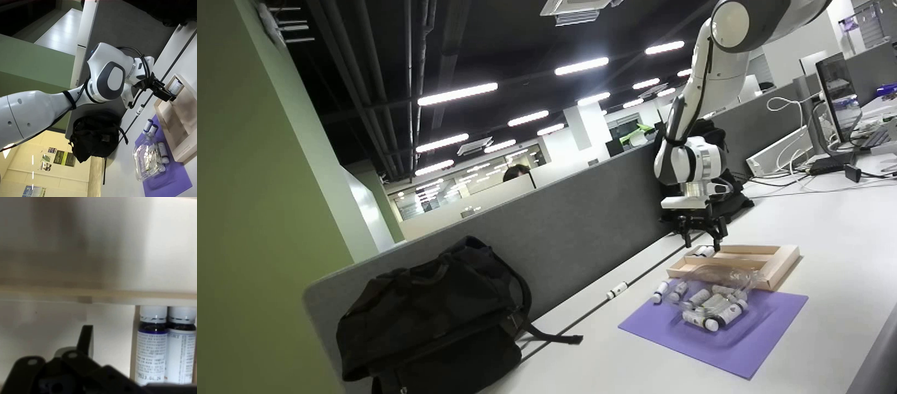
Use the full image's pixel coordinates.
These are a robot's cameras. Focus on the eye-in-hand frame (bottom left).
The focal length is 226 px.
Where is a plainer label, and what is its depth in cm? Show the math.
Pixel: (181, 356)
Endpoints: (168, 356), (193, 357)
Size in pixels = √((193 - 168)² + (357 - 356)²) = 25 px
Physical size ≈ 2.1 cm
Distance from the camera = focal length × physical size / size in pixels = 226 × 2.1 / 25 = 19.0 cm
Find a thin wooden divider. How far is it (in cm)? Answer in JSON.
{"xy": [52, 295], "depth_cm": 16.2}
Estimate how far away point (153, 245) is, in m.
0.187
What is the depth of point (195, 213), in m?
0.188
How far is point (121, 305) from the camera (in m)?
0.187
